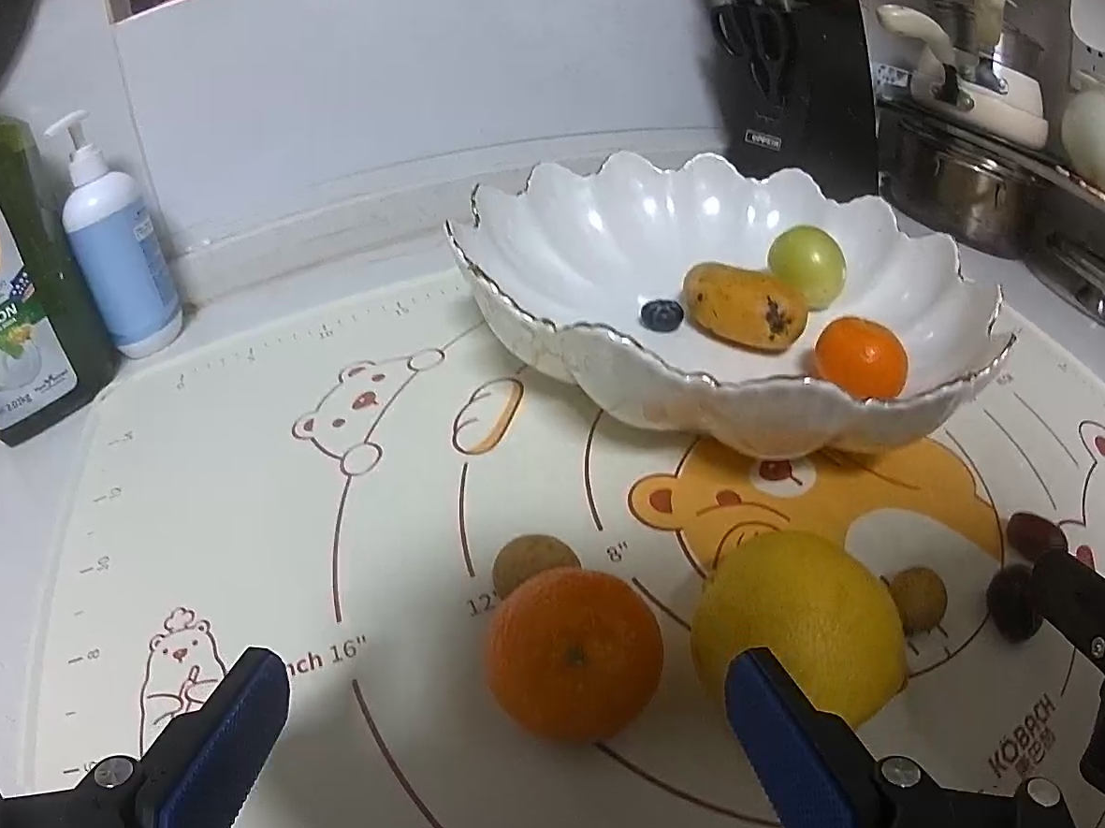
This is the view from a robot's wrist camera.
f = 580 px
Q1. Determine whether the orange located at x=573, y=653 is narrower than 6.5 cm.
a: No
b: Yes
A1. b

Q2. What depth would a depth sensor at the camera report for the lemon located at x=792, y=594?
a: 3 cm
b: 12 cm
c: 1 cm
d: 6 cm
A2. b

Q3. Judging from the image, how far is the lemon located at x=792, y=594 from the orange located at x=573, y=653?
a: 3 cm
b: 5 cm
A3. b

